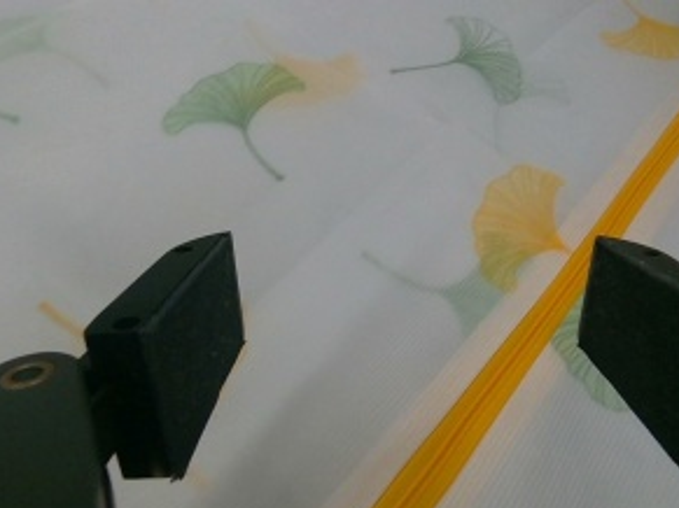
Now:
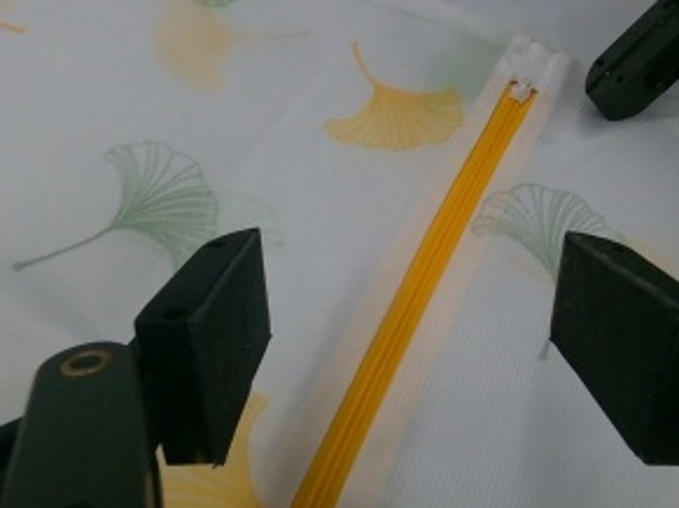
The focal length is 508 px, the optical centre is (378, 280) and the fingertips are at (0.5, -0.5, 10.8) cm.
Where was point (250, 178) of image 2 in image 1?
[545, 56]
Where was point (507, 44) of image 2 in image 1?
out of view
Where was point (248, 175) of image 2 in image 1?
[543, 54]
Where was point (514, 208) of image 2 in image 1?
out of view
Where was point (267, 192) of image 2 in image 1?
[556, 68]
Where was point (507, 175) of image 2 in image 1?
out of view
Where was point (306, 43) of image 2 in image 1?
out of view
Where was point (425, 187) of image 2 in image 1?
[678, 86]
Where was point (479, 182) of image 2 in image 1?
out of view
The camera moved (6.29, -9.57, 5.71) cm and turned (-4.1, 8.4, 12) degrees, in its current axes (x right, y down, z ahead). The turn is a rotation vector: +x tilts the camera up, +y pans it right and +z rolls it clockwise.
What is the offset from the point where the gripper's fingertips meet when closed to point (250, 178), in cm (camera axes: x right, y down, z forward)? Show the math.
Match in image 1: (545, 56)
Lens distortion: small
Without the rotation = (545, 56) rotated by (4.1, -8.4, -12) degrees = (417, -4)
Parallax in y = -4 − 178 = -182 px
Pixels from centre = -4 − 280 = -284 px
Depth = (focal length × move down − pixels from centre × move ahead) ÷ parallax = (508 × (-9.57) − (-284) × 5.71) ÷ (-182) = (-4861.56 − (-1621.64)) ÷ (-182) = -3239.92 ÷ (-182) = 17.8 cm
Right of the camera = (x − centre x) × depth ÷ focal length = (250 − 378) × 17.8 ÷ 508 = -4.5 cm
Down from the camera = (y − centre y) × depth ÷ focal length = (178 − 280) × 17.8 ÷ 508 = -3.6 cm
From the fingertips = (right, down, depth) − fingertips = (-4.5, -3.6, 17.8) − (0.5, -0.5, 10.8) = (-5.0, -3.1, 7.0) cm
Would the fingertips close on that exact spot? no
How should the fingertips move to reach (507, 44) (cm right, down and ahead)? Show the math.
Match in image 1: out of view, so can't triangulate
Depth ≈ 22.3 cm
Right of the camera = (x − centre x) × depth ÷ focal length = (507 − 378) × 22.3 ÷ 508 = 5.7 cm
Down from the camera = (y − centre y) × depth ÷ focal length = (44 − 280) × 22.3 ÷ 508 = -10.4 cm
From the fingertips = (right, down, depth) − fingertips = (5.7, -10.4, 22.3) − (0.5, -0.5, 10.8) = (5.2, -9.9, 11.5) cm
Would the fingertips close on that exact spot? no
